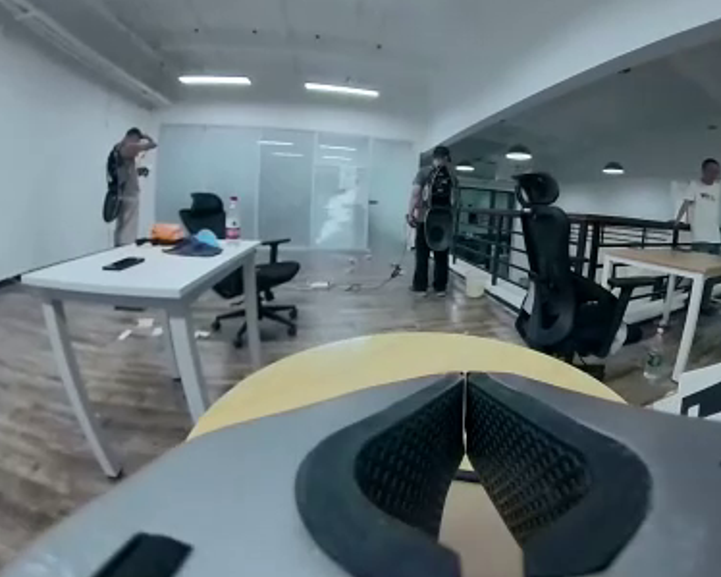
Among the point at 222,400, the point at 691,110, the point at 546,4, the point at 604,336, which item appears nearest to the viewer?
the point at 222,400

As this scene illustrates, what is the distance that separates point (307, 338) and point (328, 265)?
97.22 inches

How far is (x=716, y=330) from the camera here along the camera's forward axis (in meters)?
1.439

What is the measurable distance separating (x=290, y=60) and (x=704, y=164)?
6.701m

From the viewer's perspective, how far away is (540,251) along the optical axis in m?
1.207

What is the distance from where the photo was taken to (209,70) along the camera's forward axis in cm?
492.5

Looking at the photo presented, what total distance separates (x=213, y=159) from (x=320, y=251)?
2.719m

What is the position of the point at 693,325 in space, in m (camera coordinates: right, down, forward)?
(1.846, 0.340, 0.990)

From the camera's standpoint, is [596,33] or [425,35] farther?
[425,35]

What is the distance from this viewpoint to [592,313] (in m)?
0.990

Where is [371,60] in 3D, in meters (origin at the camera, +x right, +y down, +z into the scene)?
(-0.079, -3.993, 4.323)

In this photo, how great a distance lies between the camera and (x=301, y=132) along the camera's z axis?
5.294 meters

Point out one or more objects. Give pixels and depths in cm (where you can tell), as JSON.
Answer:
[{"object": "black office chair", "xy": [560, 280], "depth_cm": 104.0}, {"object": "white desk", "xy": [145, 280]}]

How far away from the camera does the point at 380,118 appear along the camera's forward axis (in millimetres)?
5293

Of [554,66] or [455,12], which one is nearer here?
[554,66]

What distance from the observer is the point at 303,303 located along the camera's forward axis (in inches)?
116.94

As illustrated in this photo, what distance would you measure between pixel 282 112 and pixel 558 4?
5046 mm

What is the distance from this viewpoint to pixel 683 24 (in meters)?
0.499
